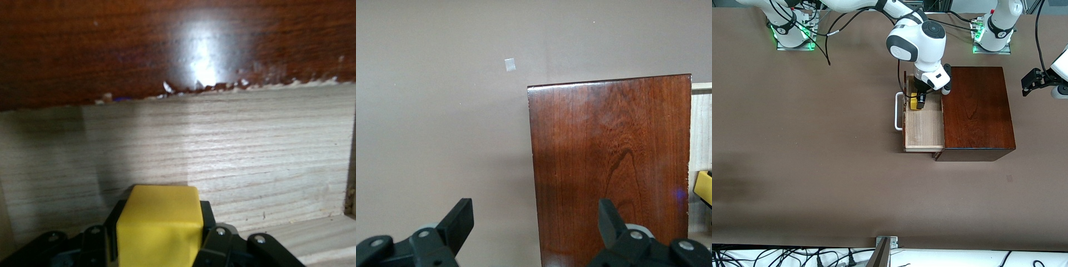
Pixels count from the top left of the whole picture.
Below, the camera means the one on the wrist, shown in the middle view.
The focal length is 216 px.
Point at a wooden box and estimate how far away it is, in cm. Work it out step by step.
Location: (611, 166)
Edges: (534, 177), (688, 166)
Span in the image = sqrt((688 - 534)**2 + (177 - 166)**2) = 154 px
True span ~ 25.2 cm
Distance from the camera = focal length * true span / span in the image = 216 * 25.2 / 154 = 35.3 cm
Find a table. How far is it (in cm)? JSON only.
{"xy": [440, 111], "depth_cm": 57.2}
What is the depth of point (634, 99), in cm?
33.7
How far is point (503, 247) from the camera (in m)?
0.619
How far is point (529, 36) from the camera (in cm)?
53.0
